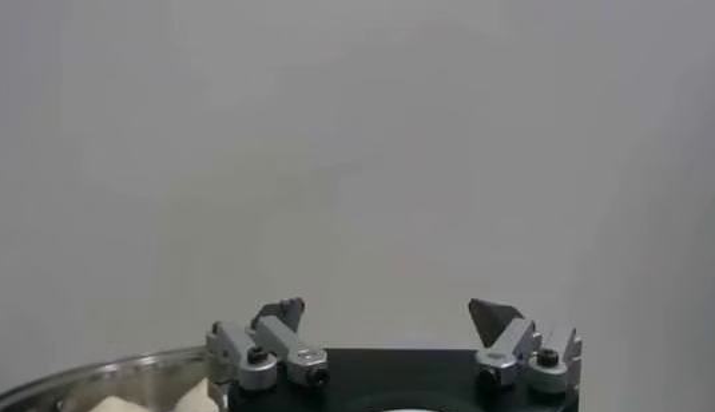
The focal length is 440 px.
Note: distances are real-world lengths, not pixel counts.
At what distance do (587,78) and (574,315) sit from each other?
1.140ft

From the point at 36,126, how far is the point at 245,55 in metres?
0.434

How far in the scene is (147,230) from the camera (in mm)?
767

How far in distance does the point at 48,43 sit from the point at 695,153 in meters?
1.129

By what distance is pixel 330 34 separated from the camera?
0.724m

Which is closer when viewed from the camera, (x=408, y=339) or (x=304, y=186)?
(x=408, y=339)

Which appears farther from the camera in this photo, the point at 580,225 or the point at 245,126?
the point at 245,126

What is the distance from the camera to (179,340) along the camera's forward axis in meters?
0.731

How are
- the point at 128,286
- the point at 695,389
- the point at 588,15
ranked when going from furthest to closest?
1. the point at 128,286
2. the point at 588,15
3. the point at 695,389

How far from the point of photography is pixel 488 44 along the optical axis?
67.0 centimetres

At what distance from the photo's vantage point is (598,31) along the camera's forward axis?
0.639 meters

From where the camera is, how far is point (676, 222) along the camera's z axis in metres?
0.602

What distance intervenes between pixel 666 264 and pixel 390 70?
493 millimetres

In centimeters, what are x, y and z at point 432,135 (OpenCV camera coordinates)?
(11.6, -10.9, 67.7)

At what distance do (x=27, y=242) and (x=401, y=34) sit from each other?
0.775 metres

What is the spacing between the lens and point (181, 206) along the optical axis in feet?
2.476

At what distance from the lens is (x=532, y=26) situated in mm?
657

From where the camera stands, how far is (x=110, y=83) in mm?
807

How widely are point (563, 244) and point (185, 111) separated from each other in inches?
25.76

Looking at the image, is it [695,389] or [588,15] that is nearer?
[695,389]

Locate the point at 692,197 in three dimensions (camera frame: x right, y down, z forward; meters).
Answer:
(0.473, -0.012, 0.600)

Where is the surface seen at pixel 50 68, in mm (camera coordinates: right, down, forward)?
(-586, -261, 839)

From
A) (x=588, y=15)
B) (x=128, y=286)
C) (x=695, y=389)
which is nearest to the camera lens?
(x=695, y=389)
